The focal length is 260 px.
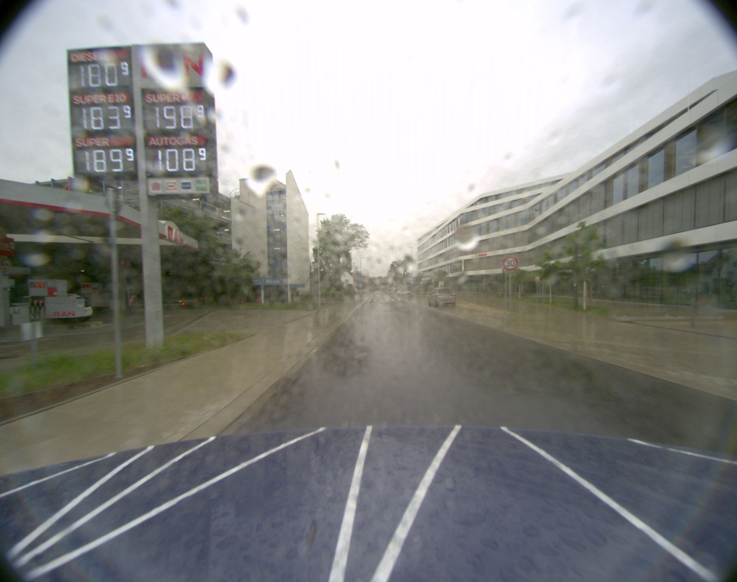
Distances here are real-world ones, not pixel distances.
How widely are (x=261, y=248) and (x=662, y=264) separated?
46485 millimetres

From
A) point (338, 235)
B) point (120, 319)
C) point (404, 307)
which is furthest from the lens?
point (404, 307)

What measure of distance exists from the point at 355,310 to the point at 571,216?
34197 mm

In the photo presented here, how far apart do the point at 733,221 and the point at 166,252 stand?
38002 millimetres

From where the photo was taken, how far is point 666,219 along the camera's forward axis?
20576 millimetres

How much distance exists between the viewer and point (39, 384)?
426 centimetres

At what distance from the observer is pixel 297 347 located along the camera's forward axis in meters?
7.85

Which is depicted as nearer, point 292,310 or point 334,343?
point 334,343

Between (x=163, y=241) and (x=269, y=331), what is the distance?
1273 centimetres

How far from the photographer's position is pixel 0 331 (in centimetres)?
1091

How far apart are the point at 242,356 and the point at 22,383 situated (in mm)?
3398

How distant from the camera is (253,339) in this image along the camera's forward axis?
8815mm

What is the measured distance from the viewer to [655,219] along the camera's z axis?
21681 millimetres

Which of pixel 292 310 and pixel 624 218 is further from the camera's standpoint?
pixel 624 218

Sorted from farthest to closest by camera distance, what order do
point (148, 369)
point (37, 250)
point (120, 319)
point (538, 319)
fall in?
point (37, 250), point (120, 319), point (538, 319), point (148, 369)

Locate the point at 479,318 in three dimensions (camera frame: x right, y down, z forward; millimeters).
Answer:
(6036, 1527, 14199)

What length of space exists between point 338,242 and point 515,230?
125 feet

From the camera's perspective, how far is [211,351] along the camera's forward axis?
6750 millimetres

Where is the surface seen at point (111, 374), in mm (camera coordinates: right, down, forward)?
(-4597, 1501, 4693)

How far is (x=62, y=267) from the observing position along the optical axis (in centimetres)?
2590

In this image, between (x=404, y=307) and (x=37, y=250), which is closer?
(x=37, y=250)

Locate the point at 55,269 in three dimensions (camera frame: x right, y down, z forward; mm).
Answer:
(-30513, -2024, 25759)

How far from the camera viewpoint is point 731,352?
6.32 m
